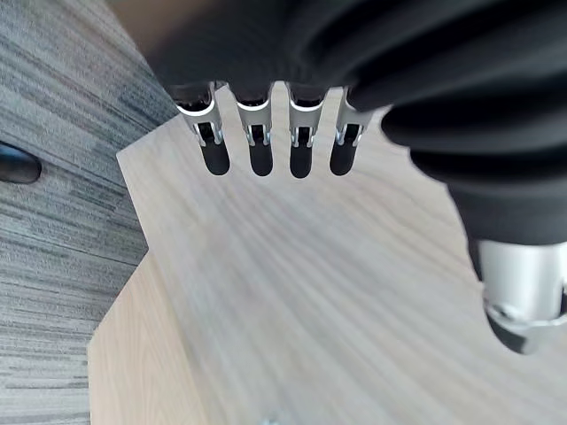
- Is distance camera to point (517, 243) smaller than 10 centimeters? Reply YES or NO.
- YES
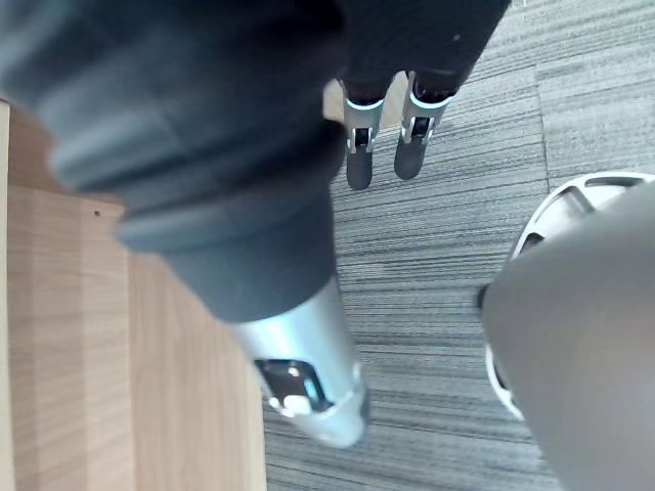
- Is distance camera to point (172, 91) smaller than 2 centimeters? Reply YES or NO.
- NO
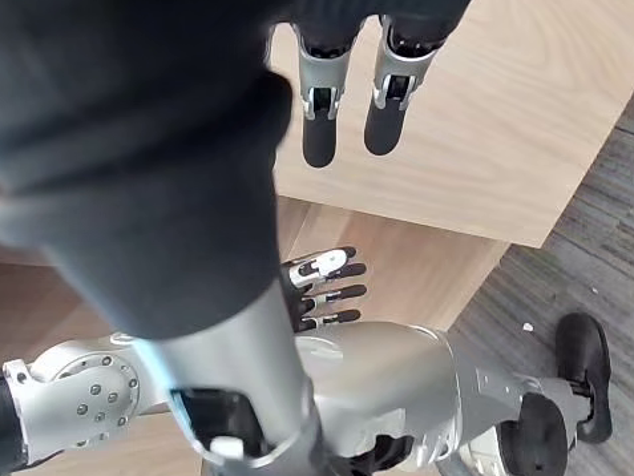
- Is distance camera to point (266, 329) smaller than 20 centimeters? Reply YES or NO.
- YES
